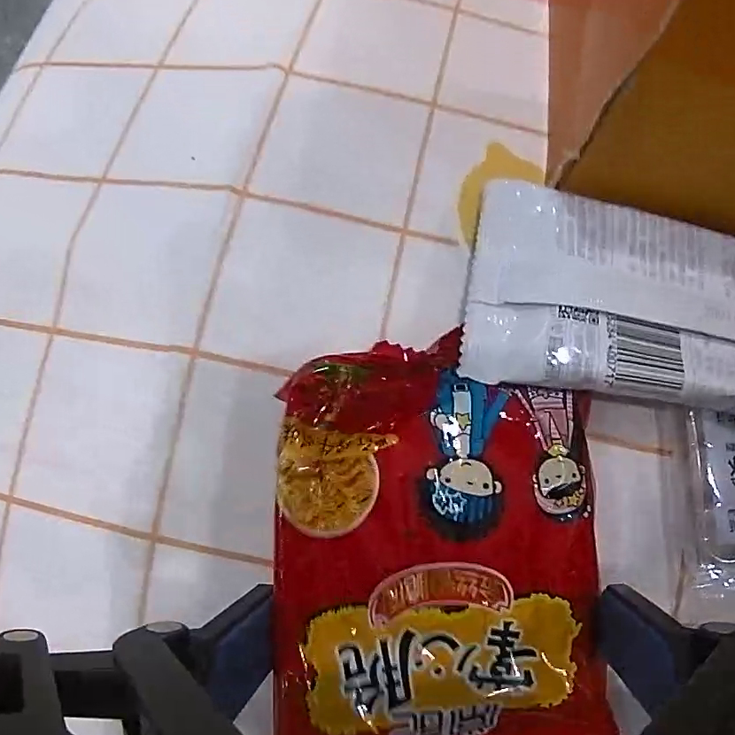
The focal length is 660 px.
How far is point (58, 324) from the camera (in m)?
0.165
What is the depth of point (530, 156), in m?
0.196
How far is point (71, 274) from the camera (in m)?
0.167
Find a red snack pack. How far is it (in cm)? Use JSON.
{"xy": [436, 537], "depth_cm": 14.3}
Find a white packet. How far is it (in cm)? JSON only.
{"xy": [553, 345], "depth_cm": 15.7}
